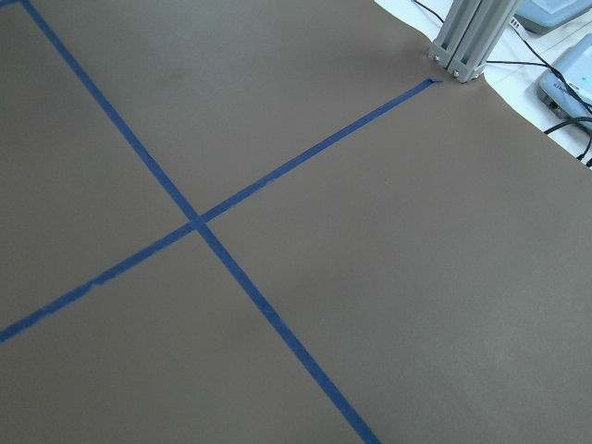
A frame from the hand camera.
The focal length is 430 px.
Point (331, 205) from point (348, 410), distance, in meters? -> About 0.188 meters.
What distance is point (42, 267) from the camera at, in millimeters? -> About 363 millimeters.
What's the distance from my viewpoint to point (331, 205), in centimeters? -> About 42.8 centimeters.
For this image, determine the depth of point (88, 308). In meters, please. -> About 0.350 meters.
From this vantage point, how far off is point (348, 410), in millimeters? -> About 334 millimeters.
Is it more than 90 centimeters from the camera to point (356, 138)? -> No.
